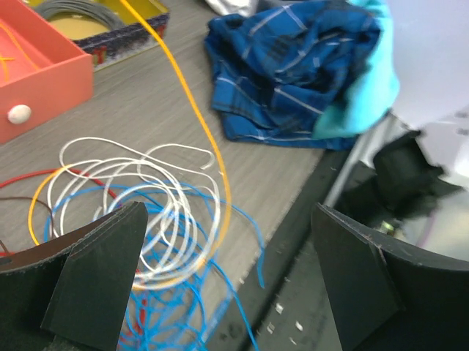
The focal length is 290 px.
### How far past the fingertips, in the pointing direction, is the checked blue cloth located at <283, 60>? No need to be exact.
30 centimeters

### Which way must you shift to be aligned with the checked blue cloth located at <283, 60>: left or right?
right

